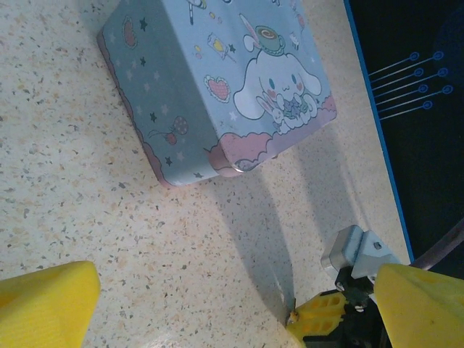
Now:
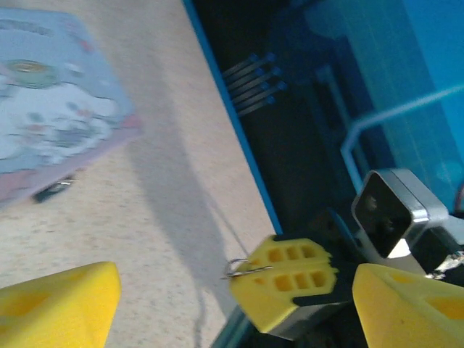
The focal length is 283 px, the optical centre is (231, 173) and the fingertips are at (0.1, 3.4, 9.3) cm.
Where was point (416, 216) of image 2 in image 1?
out of view
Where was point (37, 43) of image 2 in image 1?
[273, 12]
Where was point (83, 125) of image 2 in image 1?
[300, 99]
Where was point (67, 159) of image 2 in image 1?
[290, 131]
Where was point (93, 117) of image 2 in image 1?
[306, 93]
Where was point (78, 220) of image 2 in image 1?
[257, 198]
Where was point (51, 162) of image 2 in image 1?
[281, 131]
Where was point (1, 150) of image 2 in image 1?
[252, 110]
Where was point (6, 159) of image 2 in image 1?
[255, 120]
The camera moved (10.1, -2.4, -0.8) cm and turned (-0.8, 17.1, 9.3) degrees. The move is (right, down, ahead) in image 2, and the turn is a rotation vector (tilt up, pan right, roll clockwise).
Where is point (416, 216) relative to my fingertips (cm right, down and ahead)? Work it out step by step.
Same point in image 1: out of view, so can't triangulate
Estimated depth: about 14.6 cm
Right of the camera = (x - centre x) * depth / focal length = (416 - 231) * 14.6 / 283 = 9.5 cm
Down from the camera = (y - centre y) * depth / focal length = (216 - 173) * 14.6 / 283 = 2.2 cm
From the fingertips = (right, down, depth) - fingertips = (9.5, 2.2, 14.6) - (0.1, 3.4, 9.3) = (9.4, -1.2, 5.3) cm
Between the fingers? no
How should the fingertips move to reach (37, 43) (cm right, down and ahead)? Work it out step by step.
Same point in image 1: (273, 12)
Lens distortion: small
Without the rotation = (273, 12) rotated by (0.8, -17.1, -9.3) degrees = (161, 7)
Disparity in x = 161 - 37 = 124 px
Pixels from centre = 161 - 231 = -70 px
Depth = (focal length * move right - pixels from centre * move ahead) / disparity = (283 * 10.1 - (-70) * (-0.8)) / 124 = (2858.3 - 56) / 124 = 2802.3 / 124 = 22.6 cm
Right of the camera: about -15.8 cm
Down from the camera: about -10.5 cm
From the fingertips = (right, down, depth) - fingertips = (-15.8, -10.5, 22.6) - (0.1, 3.4, 9.3) = (-15.9, -13.9, 13.3) cm
Between the fingers? no
